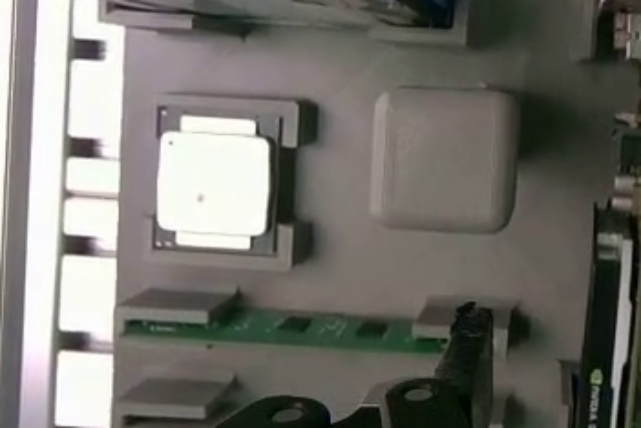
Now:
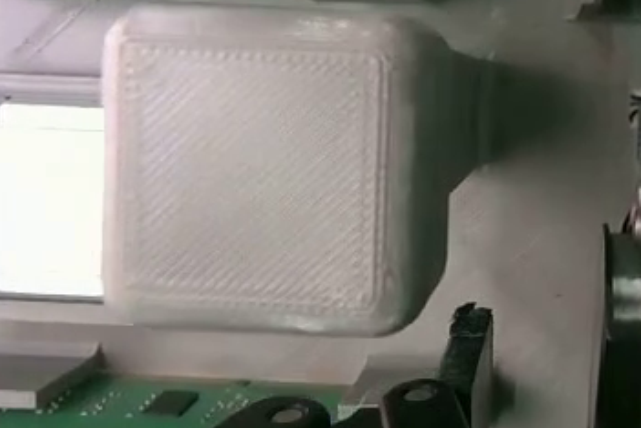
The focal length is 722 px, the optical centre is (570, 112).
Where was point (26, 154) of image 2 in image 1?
[199, 150]
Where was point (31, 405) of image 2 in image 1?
[204, 320]
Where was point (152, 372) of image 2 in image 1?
[275, 305]
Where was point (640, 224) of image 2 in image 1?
[615, 200]
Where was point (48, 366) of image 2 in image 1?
[207, 299]
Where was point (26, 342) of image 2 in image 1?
[189, 282]
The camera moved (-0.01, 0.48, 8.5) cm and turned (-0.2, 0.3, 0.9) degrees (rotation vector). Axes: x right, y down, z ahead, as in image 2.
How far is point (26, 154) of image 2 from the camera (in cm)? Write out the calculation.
Match in image 1: (199, 150)
Lens distortion: too large to triangulate
Depth ≈ 18.3 cm
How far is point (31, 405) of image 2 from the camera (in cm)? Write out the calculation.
Match in image 1: (204, 320)
Lens distortion: too large to triangulate
Depth ≈ 17.7 cm
